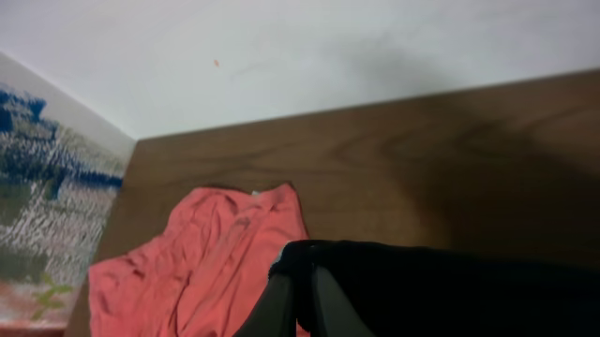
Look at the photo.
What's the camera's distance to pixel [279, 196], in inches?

20.8

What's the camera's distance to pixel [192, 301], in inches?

19.5

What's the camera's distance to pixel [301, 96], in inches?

22.6

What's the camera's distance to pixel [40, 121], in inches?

22.5

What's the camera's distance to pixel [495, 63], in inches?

18.3

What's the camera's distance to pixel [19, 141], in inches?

21.1

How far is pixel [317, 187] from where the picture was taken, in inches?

20.9

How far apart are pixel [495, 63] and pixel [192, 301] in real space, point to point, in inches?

24.1

